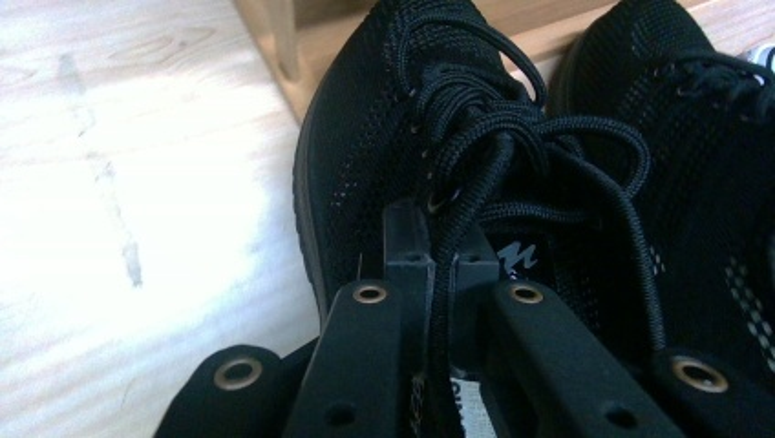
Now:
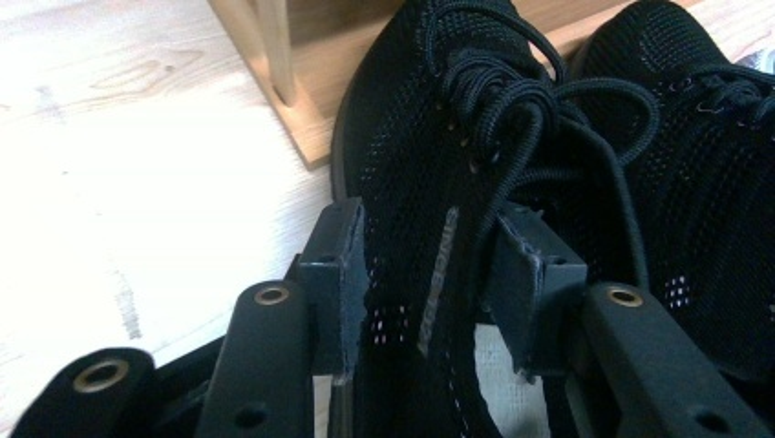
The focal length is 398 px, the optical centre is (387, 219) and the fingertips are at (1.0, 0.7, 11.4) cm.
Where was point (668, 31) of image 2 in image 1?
[659, 22]
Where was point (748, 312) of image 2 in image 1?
[707, 278]
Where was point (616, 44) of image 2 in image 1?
[610, 35]
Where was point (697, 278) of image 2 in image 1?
[663, 248]
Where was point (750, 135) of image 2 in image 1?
[722, 115]
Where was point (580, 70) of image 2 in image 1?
[574, 61]
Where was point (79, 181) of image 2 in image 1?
[94, 143]
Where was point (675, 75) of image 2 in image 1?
[660, 62]
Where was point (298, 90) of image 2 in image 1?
[302, 68]
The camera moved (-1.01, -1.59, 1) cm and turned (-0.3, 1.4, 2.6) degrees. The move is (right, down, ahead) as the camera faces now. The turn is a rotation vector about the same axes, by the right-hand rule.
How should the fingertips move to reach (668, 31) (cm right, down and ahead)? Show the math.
Same point in image 1: (659, 22)
Lens distortion: small
Without the rotation = (659, 22) rotated by (0.3, -1.4, -2.6) degrees = (637, 11)
Parallax in x = 637 - 668 = -31 px
Pixels from centre = 637 - 387 = 250 px
Depth = (focal length * move right - pixels from centre * move ahead) / parallax = (398 * (-1.01) - 250 * 1) / (-31) = (-401.98 - 250) / (-31) = -651.98 / (-31) = 21.0 cm
Right of the camera ~ 15.0 cm
Down from the camera ~ -10.0 cm
From the fingertips = (right, down, depth) - fingertips = (15.0, -10.0, 21.0) - (1.0, 0.7, 11.4) = (14.0, -10.7, 9.6) cm
Between the fingers? no
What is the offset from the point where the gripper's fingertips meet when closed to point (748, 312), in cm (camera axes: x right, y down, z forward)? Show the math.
Same point in image 1: (707, 278)
Lens distortion: small
Without the rotation = (707, 278) rotated by (0.3, -1.4, -2.6) degrees = (693, 261)
Parallax in x = 693 - 748 = -55 px
Pixels from centre = 693 - 387 = 306 px
Depth = (focal length * move right - pixels from centre * move ahead) / parallax = (398 * (-1.01) - 306 * 1) / (-55) = (-401.98 - 306) / (-55) = -707.98 / (-55) = 12.9 cm
Right of the camera = (x - centre x) * depth / focal length = (748 - 387) * 12.9 / 398 = 11.7 cm
Down from the camera = (y - centre y) * depth / focal length = (312 - 219) * 12.9 / 398 = 3.0 cm
From the fingertips = (right, down, depth) - fingertips = (11.7, 3.0, 12.9) - (1.0, 0.7, 11.4) = (10.7, 2.3, 1.5) cm
Between the fingers? no
